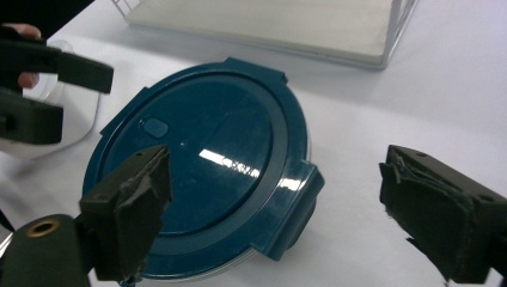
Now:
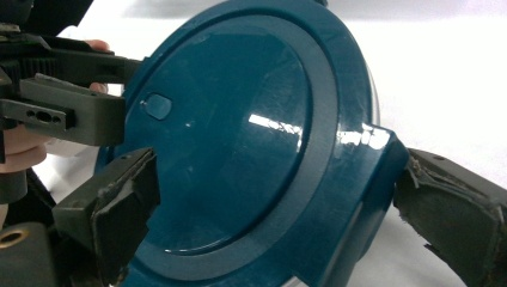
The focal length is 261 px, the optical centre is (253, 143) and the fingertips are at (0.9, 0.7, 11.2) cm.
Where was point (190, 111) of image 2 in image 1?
[184, 135]
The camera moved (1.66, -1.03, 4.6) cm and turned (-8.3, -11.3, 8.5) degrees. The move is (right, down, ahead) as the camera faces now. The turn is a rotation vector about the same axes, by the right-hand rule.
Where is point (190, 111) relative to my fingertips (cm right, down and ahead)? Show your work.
Match in image 1: (184, 135)
Lens distortion: small
Without the rotation = (184, 135) rotated by (8.3, 11.3, -8.5) degrees = (233, 104)
Shift in x = 233 − 190 = 43 px
Pixels from centre = 233 − 253 = -20 px
Depth = (focal length × move right − pixels from centre × move ahead) ÷ shift = (261 × 1.66 − (-20) × 4.6) ÷ 43 = (433.26 − (-92)) ÷ 43 = 525.26 ÷ 43 = 12.2 cm
Right of the camera = (x − centre x) × depth ÷ focal length = (190 − 253) × 12.2 ÷ 261 = -2.9 cm
Down from the camera = (y − centre y) × depth ÷ focal length = (111 − 143) × 12.2 ÷ 261 = -1.5 cm
From the fingertips = (right, down, depth) − fingertips = (-2.9, -1.5, 12.2) − (0.9, 0.7, 11.2) = (-3.8, -2.2, 1.0) cm
Would the fingertips close on that exact spot? no
